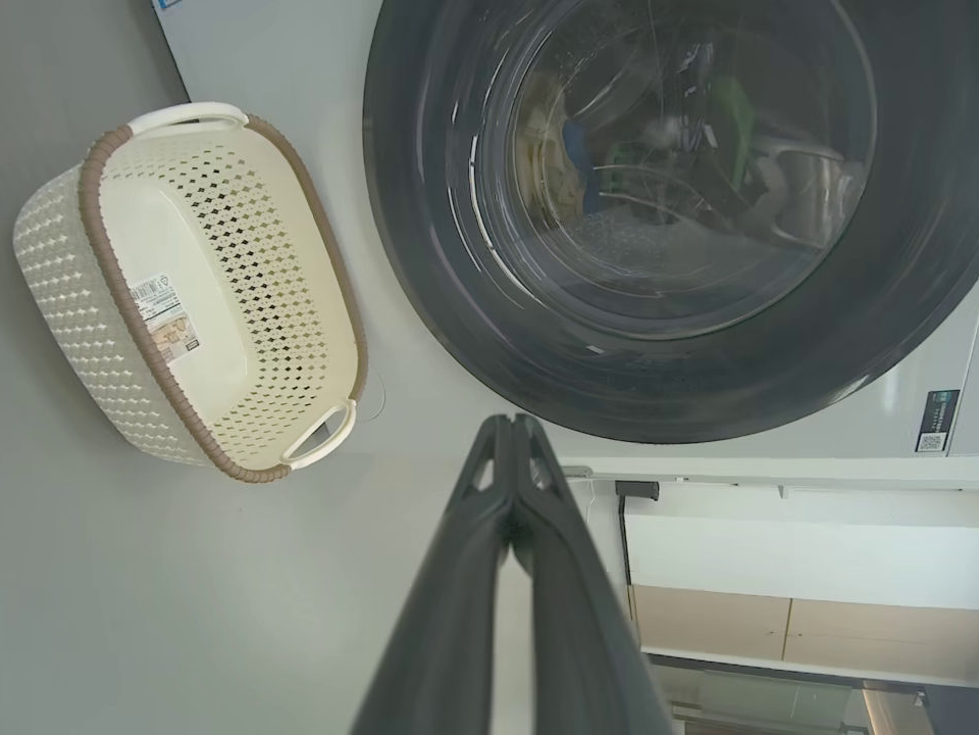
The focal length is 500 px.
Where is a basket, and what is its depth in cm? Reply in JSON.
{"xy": [175, 246], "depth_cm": 49.3}
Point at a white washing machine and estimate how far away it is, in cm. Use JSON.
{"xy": [741, 228], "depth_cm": 42.5}
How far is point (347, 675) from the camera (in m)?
0.713
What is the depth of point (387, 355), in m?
0.573
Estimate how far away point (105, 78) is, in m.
0.438
